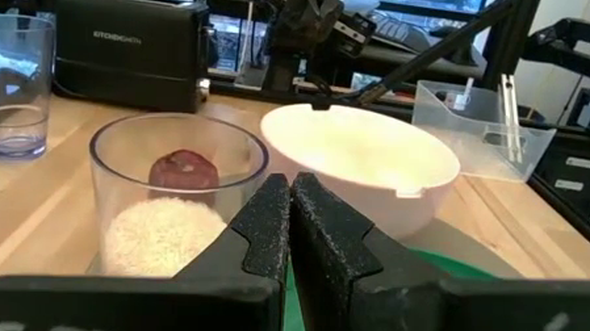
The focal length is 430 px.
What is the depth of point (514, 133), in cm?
55.5
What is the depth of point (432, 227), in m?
0.441
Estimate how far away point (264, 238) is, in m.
0.071
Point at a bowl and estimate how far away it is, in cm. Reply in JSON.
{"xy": [385, 164], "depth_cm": 45.9}
